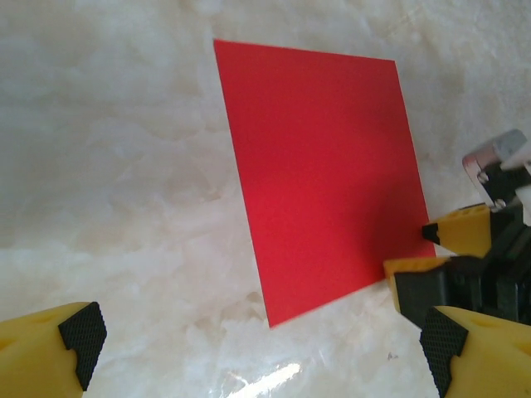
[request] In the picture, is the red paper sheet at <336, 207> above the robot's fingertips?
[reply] Yes.
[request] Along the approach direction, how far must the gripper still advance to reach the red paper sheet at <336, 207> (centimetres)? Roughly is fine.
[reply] 16 cm along the approach axis.
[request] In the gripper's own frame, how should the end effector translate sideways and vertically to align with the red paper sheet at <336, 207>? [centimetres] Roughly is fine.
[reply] Go 6 cm right and 5 cm down.
